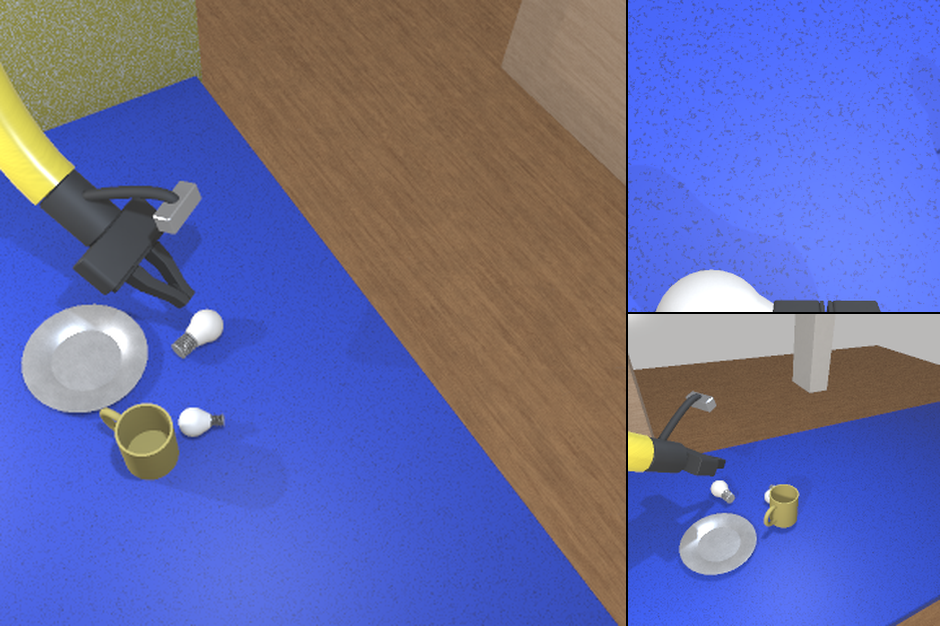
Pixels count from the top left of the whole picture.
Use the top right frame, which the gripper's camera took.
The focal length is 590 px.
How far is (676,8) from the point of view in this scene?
292mm

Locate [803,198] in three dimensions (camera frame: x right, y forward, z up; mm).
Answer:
(9, 266, -19)

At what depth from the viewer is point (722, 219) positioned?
0.850ft

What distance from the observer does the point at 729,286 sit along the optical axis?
21.3cm

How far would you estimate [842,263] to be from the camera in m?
0.258

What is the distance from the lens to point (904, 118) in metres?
0.283

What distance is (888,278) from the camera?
0.257m

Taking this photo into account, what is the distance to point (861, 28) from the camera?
0.297m

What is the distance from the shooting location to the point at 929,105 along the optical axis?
0.286m

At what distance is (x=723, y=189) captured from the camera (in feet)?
0.865
